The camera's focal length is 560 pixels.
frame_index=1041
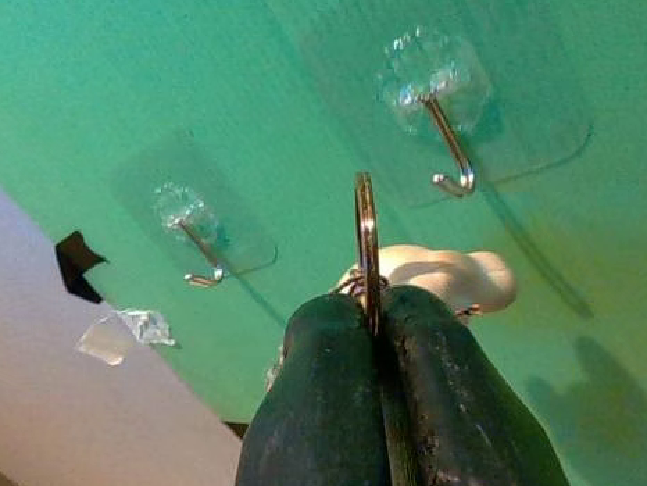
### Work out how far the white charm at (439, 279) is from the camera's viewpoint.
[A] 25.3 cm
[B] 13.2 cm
[B] 13.2 cm

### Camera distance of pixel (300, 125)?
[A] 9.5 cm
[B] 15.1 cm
[B] 15.1 cm

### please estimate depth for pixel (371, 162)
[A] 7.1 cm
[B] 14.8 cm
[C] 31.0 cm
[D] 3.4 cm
[B] 14.8 cm

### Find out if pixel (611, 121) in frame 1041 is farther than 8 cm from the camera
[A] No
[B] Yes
[B] Yes

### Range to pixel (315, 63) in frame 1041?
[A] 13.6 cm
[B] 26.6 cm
[A] 13.6 cm

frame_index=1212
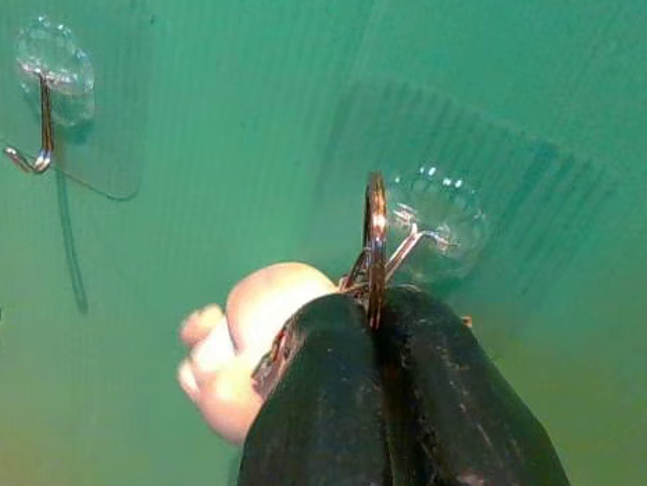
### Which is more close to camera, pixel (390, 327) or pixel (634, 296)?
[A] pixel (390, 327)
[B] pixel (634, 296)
[A] pixel (390, 327)

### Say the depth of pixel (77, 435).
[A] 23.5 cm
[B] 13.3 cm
[A] 23.5 cm

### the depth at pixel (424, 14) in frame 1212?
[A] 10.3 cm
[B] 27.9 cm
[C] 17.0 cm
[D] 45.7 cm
[A] 10.3 cm

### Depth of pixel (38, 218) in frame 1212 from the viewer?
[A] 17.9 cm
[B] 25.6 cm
[A] 17.9 cm

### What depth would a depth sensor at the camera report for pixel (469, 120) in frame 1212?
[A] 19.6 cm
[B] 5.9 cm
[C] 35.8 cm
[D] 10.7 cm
[D] 10.7 cm

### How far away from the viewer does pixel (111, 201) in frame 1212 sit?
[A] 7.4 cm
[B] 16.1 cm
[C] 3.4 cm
[B] 16.1 cm

